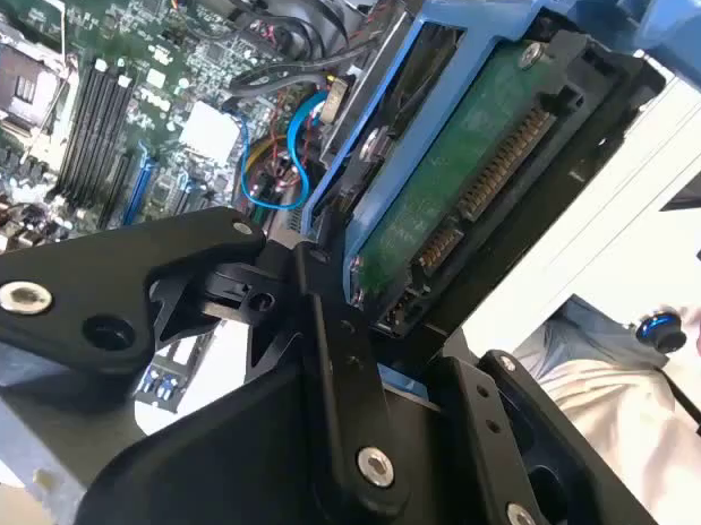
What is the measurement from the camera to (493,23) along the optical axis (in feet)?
0.341

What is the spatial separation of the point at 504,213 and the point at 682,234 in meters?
0.635

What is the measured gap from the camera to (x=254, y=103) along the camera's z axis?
40.5 cm

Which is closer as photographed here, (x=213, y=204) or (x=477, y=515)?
(x=477, y=515)

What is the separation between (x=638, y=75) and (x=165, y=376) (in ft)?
1.486

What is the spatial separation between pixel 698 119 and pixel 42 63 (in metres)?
0.606

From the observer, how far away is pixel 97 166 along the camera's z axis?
43.5 cm

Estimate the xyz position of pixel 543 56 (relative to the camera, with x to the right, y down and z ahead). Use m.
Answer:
(0.038, -0.041, 0.089)

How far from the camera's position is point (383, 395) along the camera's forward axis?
79 millimetres

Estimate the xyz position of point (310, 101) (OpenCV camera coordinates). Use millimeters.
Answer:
(-28, -114, 317)

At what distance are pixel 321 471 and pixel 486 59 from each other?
95 mm

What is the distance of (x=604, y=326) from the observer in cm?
85.1

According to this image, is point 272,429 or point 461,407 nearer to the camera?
point 272,429

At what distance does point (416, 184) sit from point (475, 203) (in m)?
0.023

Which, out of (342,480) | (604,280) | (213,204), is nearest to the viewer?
(342,480)

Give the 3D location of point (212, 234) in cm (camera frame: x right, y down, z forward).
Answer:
(-3.1, -0.6, 10.2)

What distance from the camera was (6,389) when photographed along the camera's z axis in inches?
2.46

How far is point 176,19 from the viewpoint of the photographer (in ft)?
1.224

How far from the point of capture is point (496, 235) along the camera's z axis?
0.097 m

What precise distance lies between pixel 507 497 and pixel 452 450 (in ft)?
0.050

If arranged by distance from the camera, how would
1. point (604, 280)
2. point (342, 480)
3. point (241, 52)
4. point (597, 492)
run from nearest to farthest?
1. point (342, 480)
2. point (597, 492)
3. point (241, 52)
4. point (604, 280)

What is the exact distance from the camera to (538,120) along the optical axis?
87 millimetres

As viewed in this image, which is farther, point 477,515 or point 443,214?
point 443,214
